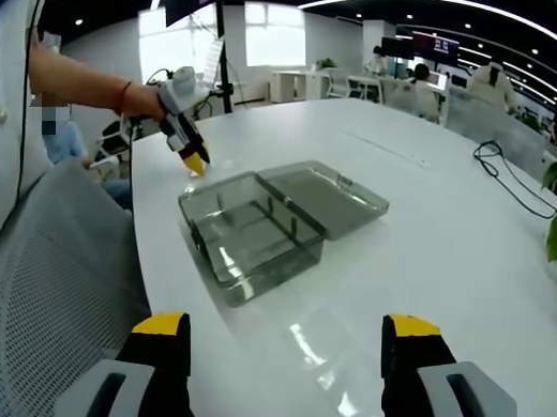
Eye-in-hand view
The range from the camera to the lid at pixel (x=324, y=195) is 12.2 inches.
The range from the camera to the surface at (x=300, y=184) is 13.0 inches.
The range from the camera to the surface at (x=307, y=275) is 9.1 inches.
